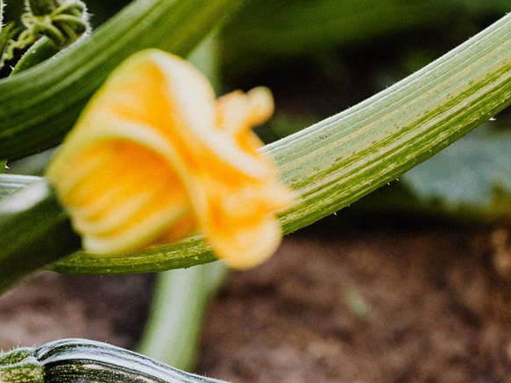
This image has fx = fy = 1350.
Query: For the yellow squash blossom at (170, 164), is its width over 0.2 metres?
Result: no
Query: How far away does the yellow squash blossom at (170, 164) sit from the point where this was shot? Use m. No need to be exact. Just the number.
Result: 0.49
